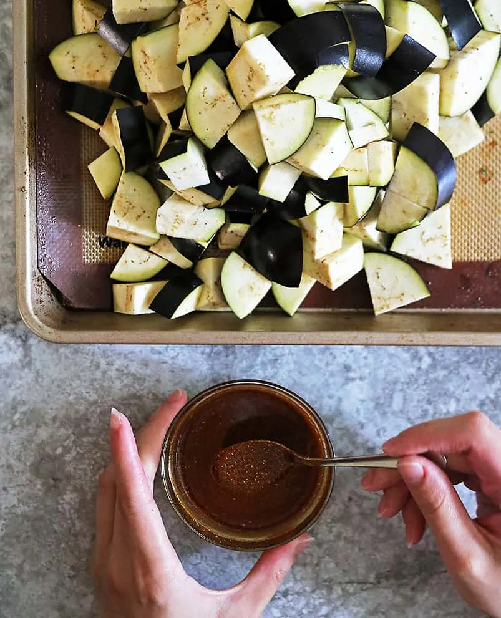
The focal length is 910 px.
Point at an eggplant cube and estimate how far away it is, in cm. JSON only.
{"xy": [257, 72], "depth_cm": 46.4}
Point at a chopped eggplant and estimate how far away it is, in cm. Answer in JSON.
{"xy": [210, 105], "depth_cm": 48.5}
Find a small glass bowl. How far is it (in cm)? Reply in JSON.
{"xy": [202, 514], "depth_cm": 53.8}
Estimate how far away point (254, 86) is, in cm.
47.0
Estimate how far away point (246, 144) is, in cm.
49.1
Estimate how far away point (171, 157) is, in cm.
49.5
